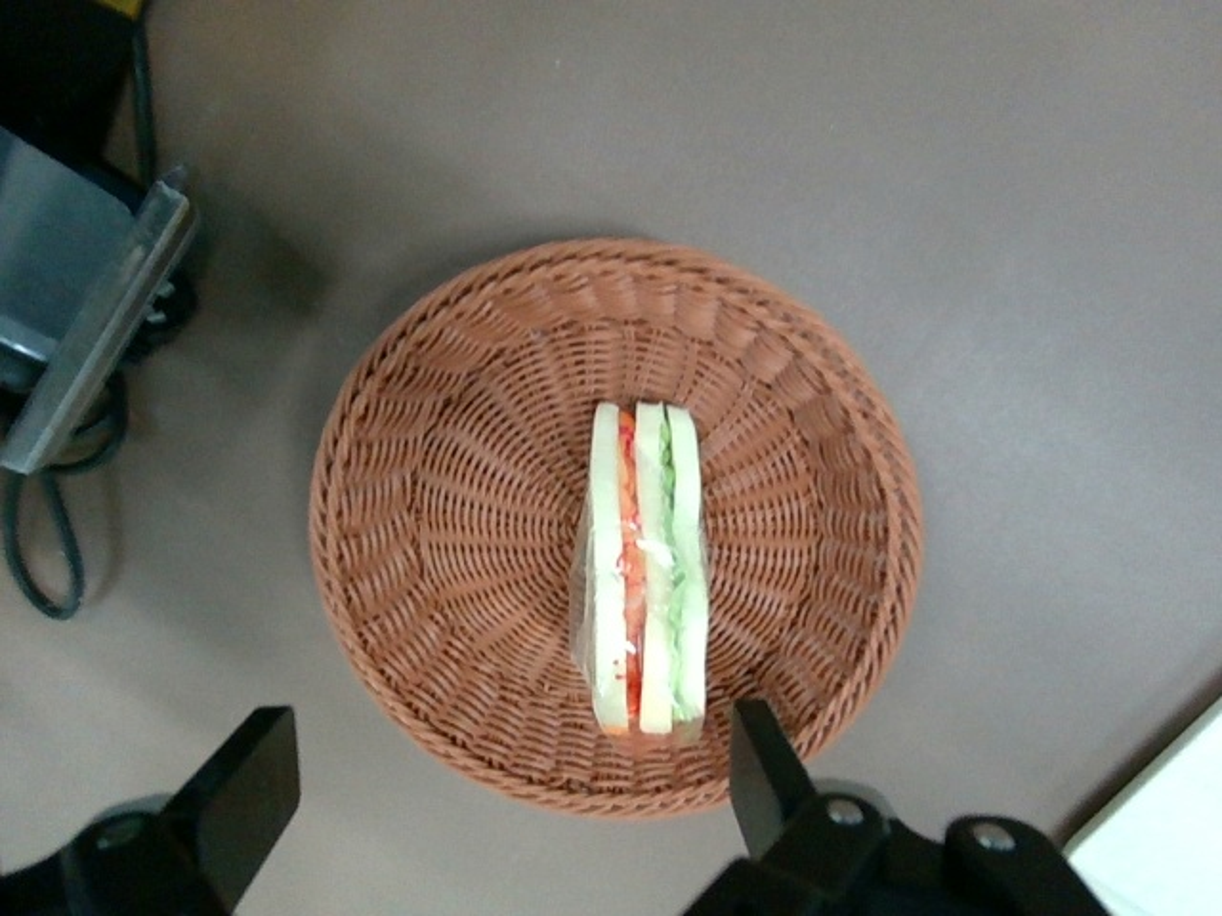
Query: The sandwich wider than 1 in? (Y/N)
Result: Y
Query: Which way, left or right, should the basket at x=447, y=495 be dragged across the image to reach the sandwich?
Result: right
